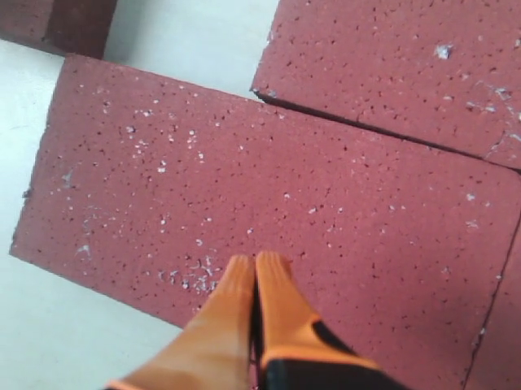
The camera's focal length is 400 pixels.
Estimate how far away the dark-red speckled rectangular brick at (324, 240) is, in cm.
19.6
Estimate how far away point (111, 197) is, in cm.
21.2
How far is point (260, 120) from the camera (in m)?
0.19
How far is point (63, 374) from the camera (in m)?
0.27
